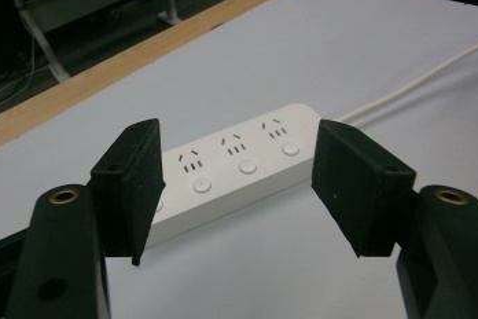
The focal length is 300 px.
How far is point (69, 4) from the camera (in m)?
1.394
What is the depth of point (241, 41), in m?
0.440
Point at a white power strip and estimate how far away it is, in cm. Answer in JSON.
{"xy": [247, 161], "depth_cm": 25.8}
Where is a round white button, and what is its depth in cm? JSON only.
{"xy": [201, 184], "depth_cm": 24.7}
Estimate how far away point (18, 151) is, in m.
0.345
